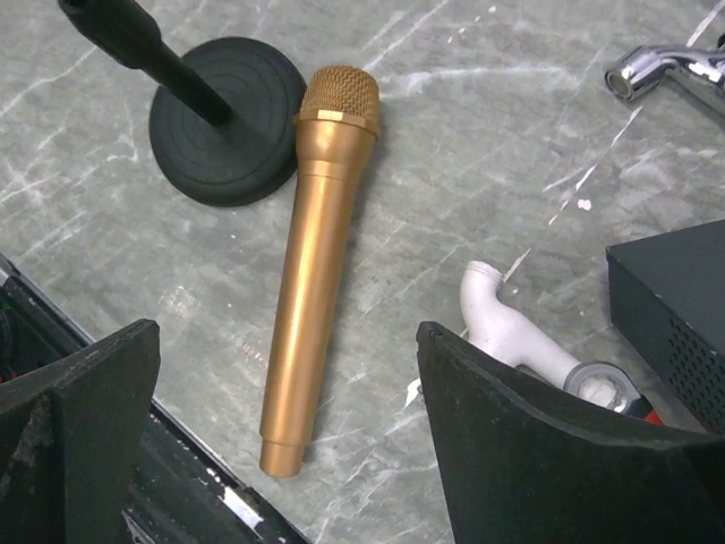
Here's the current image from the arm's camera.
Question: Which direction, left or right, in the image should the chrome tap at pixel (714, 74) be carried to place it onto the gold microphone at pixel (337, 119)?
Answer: left

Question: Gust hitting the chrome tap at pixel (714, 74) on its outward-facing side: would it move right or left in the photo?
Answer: left

